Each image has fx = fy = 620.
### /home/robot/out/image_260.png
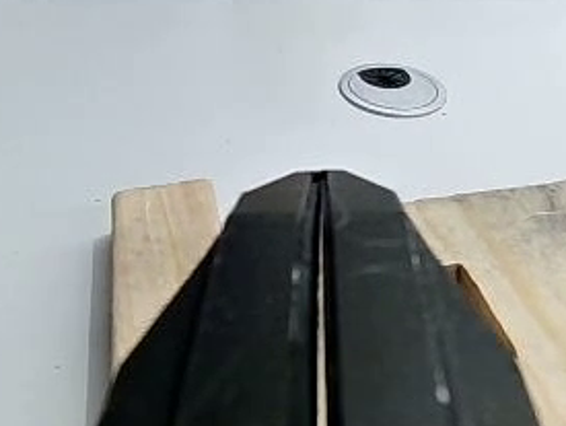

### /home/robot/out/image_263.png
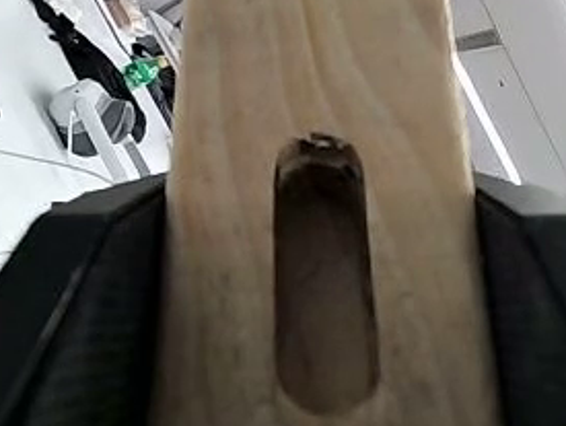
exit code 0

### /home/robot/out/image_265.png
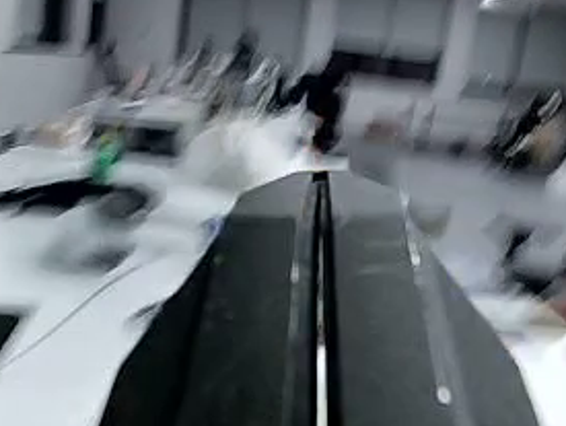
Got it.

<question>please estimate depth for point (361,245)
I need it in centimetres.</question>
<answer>7.2</answer>
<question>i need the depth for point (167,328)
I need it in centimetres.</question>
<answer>6.8</answer>
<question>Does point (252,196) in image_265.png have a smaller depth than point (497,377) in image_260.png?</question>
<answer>No</answer>
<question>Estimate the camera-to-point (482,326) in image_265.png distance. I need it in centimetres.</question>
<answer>6.5</answer>
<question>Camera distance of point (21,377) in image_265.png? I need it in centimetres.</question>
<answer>70.2</answer>
